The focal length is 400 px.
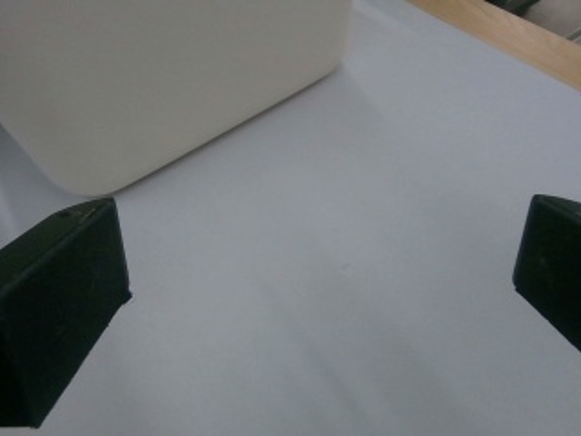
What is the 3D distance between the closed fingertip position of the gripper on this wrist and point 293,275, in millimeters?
115

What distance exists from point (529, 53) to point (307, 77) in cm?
22.7

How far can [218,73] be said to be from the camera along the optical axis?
245mm

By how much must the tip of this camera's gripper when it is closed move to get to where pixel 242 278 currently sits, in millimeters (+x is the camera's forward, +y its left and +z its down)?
(112, 36, 28)

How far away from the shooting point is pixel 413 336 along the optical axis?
20.2 cm

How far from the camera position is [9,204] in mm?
260

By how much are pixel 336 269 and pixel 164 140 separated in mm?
135

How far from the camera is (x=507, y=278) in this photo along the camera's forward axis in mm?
218

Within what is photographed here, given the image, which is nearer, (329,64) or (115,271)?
(115,271)

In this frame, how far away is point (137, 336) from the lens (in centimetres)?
20.6

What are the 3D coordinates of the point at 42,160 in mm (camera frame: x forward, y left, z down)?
(226, 143, -33)

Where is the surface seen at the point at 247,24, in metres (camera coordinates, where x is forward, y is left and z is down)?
(0.233, 0.025, -0.115)

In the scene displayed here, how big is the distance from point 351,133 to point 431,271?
0.12 m

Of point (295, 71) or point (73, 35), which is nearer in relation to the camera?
point (73, 35)

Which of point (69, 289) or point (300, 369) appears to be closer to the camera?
point (69, 289)

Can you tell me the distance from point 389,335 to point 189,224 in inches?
5.29

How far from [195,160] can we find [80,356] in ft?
0.71

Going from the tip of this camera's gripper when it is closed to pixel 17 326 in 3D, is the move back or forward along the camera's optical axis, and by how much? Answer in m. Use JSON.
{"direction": "back", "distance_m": 0.053}

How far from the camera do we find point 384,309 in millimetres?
211

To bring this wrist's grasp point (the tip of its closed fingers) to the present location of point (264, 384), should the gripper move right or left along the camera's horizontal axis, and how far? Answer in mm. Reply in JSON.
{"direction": "left", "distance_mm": 22}

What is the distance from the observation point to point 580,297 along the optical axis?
74mm

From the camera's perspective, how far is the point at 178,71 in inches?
8.87

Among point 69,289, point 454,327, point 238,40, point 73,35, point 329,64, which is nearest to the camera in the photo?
point 69,289

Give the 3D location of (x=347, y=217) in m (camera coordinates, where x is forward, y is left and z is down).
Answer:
(0.247, -0.036, -0.001)

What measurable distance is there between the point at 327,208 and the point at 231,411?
0.421ft

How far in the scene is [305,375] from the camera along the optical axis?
0.631 feet

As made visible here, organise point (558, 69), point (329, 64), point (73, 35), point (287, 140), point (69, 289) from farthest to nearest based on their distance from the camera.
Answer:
point (558, 69), point (329, 64), point (287, 140), point (73, 35), point (69, 289)
